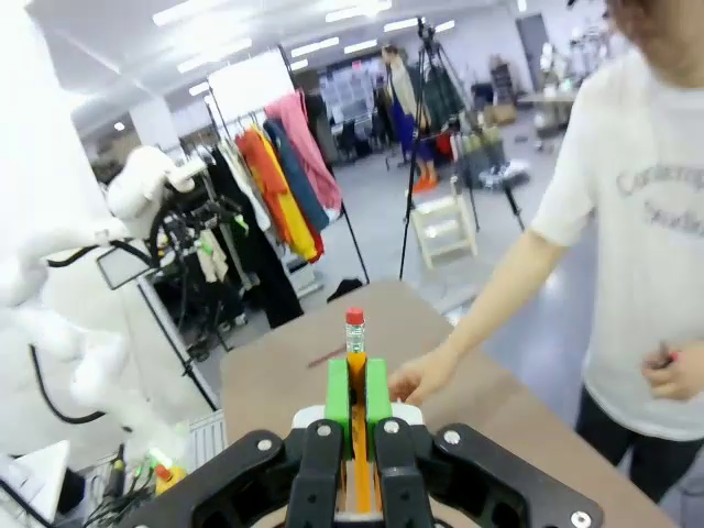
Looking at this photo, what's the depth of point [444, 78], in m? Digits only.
4.006

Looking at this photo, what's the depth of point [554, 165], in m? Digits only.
4.169

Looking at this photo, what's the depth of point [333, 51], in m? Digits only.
5.492

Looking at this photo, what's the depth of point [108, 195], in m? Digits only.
0.756

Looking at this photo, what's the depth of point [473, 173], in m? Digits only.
4.110

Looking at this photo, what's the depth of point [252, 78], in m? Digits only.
4.032

